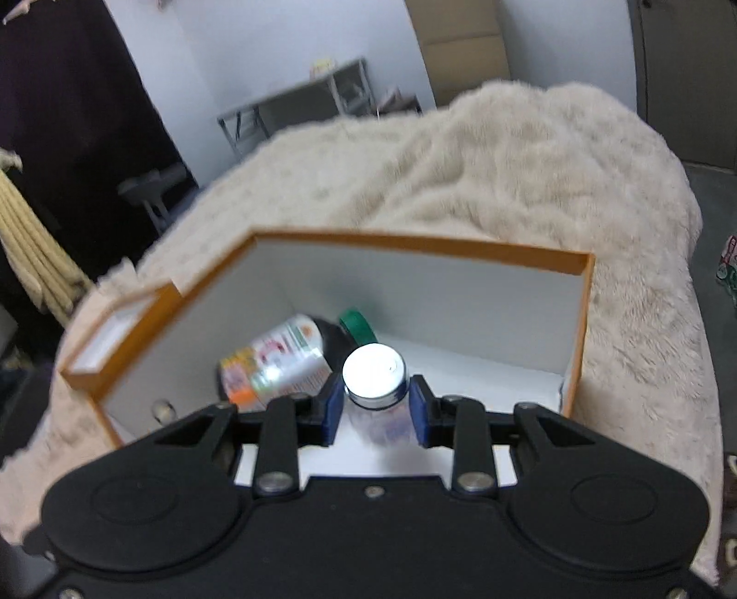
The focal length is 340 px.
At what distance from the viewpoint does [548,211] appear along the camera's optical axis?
1.119 feet

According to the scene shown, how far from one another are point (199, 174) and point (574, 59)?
8.276 ft

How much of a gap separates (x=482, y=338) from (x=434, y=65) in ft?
4.868

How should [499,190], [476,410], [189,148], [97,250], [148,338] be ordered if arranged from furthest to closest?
1. [189,148]
2. [97,250]
3. [499,190]
4. [148,338]
5. [476,410]

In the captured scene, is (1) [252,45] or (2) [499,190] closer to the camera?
(2) [499,190]

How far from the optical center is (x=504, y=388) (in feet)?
0.734

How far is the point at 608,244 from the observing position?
277mm

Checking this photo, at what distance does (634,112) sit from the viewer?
1203 mm

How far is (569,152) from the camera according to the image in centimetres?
34.5

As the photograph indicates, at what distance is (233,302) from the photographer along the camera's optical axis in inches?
11.28

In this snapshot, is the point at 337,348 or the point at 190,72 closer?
the point at 337,348

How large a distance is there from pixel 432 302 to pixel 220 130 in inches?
106.26

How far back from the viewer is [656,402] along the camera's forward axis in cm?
18.2

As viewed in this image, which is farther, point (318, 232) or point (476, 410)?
point (318, 232)

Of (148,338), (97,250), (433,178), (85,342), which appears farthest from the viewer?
(97,250)

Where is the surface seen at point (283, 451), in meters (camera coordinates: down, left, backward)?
(0.032, 0.020, -0.066)

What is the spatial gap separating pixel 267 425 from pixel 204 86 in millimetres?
2881

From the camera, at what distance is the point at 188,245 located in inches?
34.54

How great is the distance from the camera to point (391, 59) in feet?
5.210

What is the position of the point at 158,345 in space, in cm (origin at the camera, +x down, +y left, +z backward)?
(3.5, 17.3, -22.9)

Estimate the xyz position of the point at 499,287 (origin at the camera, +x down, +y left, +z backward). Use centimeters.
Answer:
(-0.8, -7.1, -19.2)

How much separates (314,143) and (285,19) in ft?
4.163

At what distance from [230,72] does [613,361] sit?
2726 mm
